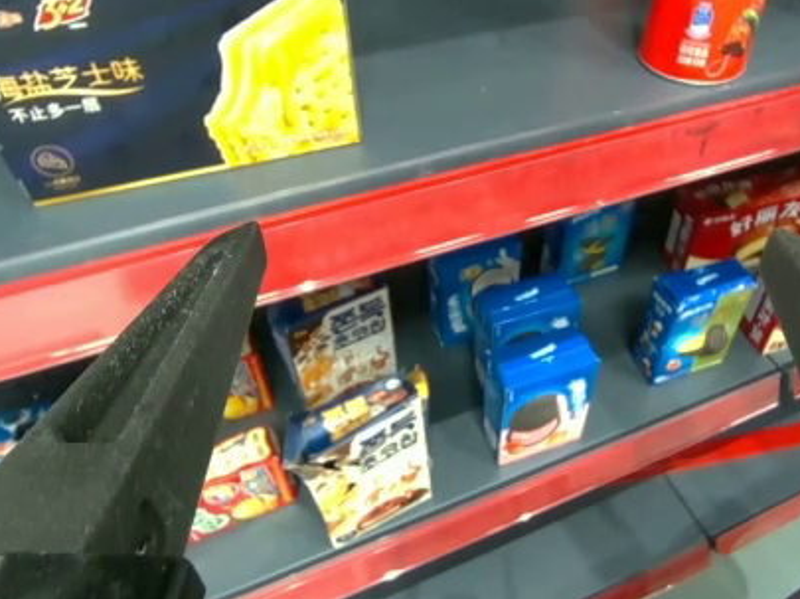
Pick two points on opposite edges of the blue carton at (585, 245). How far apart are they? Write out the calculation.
Actual span ≈ 11.3 cm
Endpoints: (543, 258), (628, 234)
Apparent span = √((628 − 543)² + (258 − 234)²) = 88 px
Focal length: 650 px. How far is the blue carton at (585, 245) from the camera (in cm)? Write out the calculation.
Distance from the camera = focal length × actual span / apparent span = 650 × 11.3 / 88 = 83.5 cm
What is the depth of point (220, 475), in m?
0.538
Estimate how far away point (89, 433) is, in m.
0.081
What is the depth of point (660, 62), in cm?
36.6
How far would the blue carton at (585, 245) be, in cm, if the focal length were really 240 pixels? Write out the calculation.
Distance from the camera = focal length × actual span / apparent span = 240 × 11.3 / 88 = 30.8 cm
